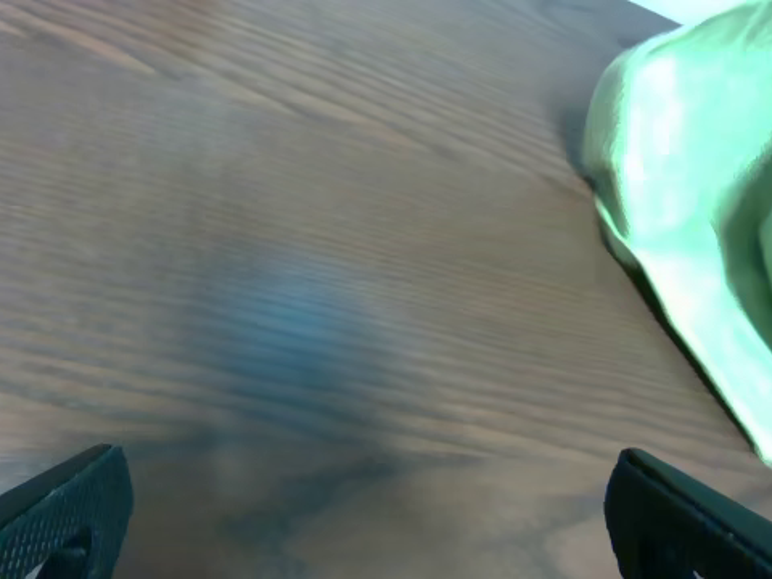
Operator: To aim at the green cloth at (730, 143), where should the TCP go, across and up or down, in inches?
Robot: 9.6 inches right; 0.4 inches up.
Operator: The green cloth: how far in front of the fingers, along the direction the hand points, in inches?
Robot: 11.0 inches.
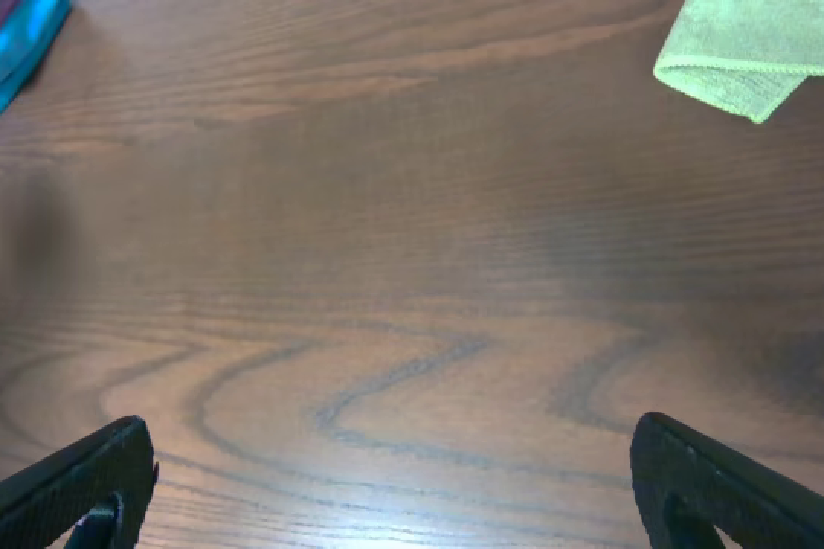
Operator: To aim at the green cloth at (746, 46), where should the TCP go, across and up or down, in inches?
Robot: 7.5 inches right; 2.8 inches up.
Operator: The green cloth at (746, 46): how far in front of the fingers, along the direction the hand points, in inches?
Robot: 8.5 inches.
